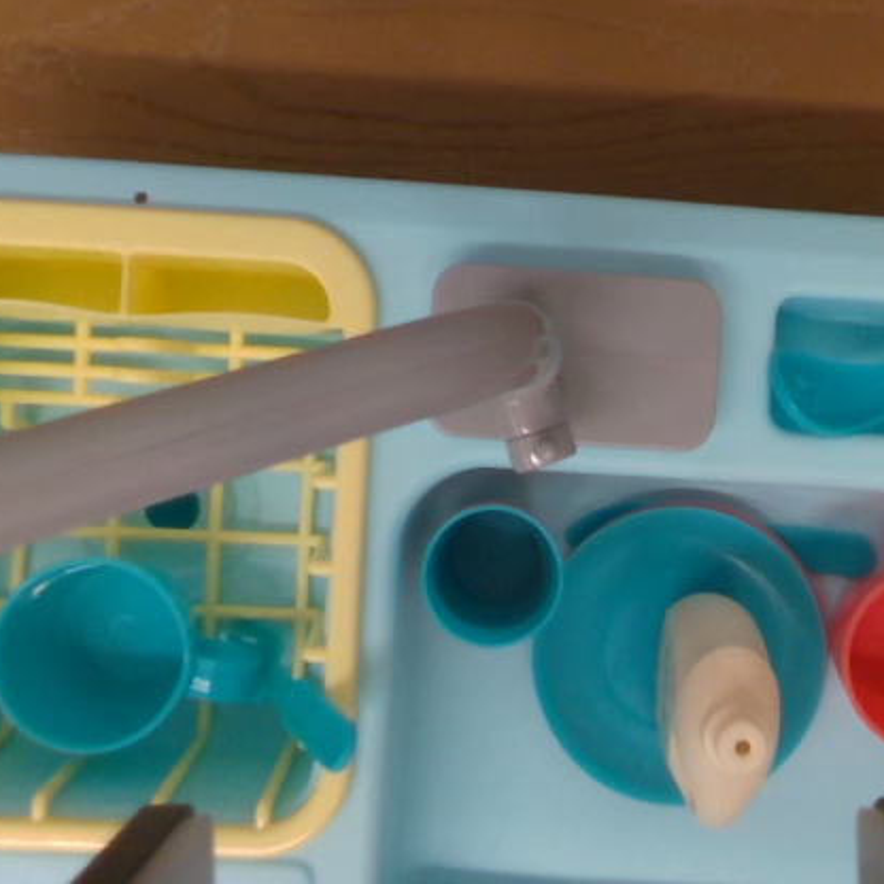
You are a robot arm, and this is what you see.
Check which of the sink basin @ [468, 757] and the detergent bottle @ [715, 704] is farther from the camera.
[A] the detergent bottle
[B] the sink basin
[B]
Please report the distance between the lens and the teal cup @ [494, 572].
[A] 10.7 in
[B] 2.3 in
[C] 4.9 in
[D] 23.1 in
[D]
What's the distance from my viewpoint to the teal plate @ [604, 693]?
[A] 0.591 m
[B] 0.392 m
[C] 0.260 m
[A]
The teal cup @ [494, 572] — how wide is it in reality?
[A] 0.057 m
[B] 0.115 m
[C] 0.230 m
[A]
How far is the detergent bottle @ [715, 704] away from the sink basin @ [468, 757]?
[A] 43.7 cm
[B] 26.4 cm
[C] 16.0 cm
[C]
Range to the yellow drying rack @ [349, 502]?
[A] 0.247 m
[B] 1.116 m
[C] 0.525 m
[C]
